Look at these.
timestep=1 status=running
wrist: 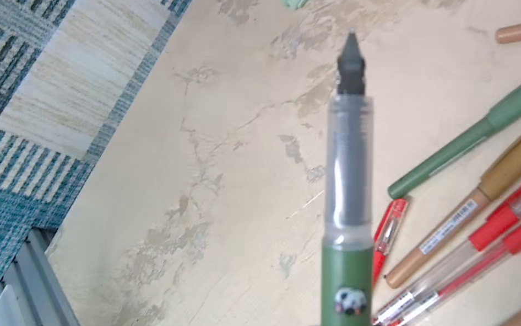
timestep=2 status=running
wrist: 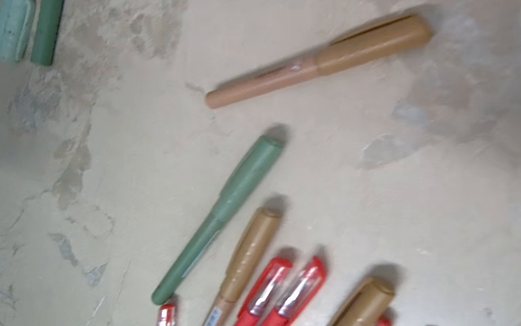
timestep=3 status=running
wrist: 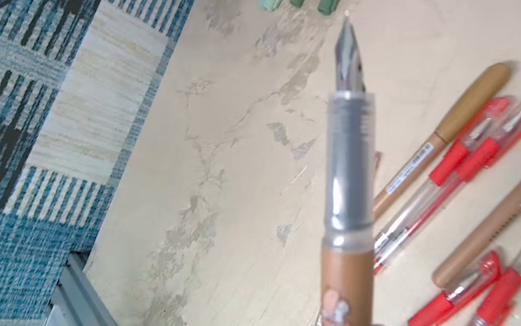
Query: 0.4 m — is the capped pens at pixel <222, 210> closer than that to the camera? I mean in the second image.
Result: Yes.
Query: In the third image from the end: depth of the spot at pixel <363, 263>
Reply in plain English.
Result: The spot at pixel <363, 263> sits 0.082 m from the camera.
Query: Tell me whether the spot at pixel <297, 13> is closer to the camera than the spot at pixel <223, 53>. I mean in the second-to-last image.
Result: Yes.
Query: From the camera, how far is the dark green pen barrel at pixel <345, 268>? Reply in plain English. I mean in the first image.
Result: The dark green pen barrel at pixel <345, 268> is at a depth of 0.083 m.
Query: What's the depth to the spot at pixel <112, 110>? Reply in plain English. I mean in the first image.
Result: The distance from the camera to the spot at pixel <112, 110> is 0.640 m.
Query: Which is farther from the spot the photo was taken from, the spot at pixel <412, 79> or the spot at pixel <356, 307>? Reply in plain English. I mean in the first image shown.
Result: Of the spot at pixel <412, 79> and the spot at pixel <356, 307>, the camera is farther from the spot at pixel <412, 79>.
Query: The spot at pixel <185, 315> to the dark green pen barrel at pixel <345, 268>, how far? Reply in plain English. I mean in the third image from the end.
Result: Straight-line distance, the spot at pixel <185, 315> to the dark green pen barrel at pixel <345, 268>: 0.300 m.
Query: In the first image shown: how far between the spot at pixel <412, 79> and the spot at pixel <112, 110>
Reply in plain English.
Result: The segment joining the spot at pixel <412, 79> and the spot at pixel <112, 110> has a length of 0.500 m.
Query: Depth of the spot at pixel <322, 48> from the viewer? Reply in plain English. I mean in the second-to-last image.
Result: The photo places the spot at pixel <322, 48> at a depth of 0.198 m.
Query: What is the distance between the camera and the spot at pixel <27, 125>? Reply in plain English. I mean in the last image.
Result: The spot at pixel <27, 125> appears at a camera distance of 0.618 m.
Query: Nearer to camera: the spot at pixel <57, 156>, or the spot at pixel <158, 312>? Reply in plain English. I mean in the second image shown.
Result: Out of the spot at pixel <57, 156> and the spot at pixel <158, 312>, closest to the camera is the spot at pixel <158, 312>.
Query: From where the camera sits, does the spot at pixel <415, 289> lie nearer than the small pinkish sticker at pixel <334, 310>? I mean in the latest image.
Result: No.
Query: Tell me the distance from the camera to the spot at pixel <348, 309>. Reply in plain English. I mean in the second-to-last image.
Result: The distance between the lens and the spot at pixel <348, 309> is 0.190 m.
